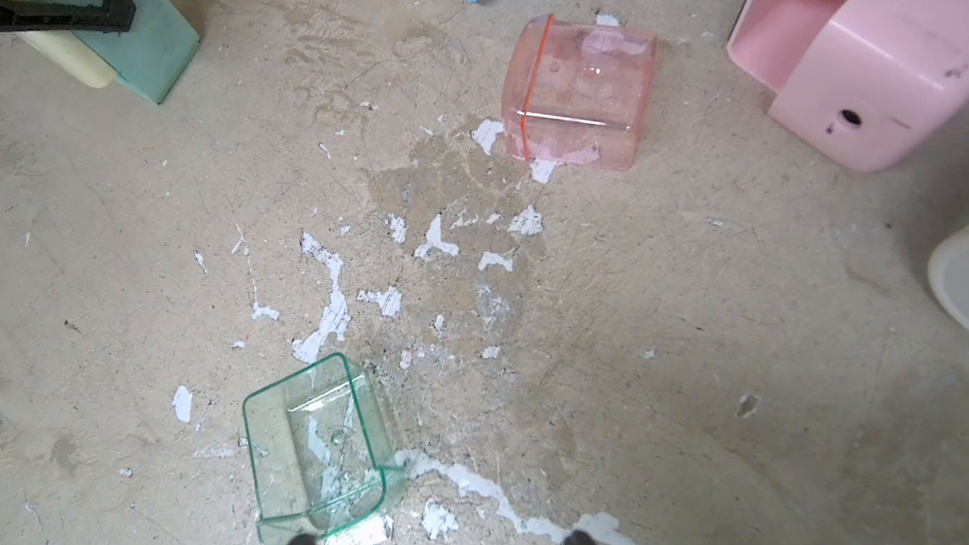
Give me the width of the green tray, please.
roughly 0.068 m
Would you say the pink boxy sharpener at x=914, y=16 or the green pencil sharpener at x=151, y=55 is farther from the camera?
the green pencil sharpener
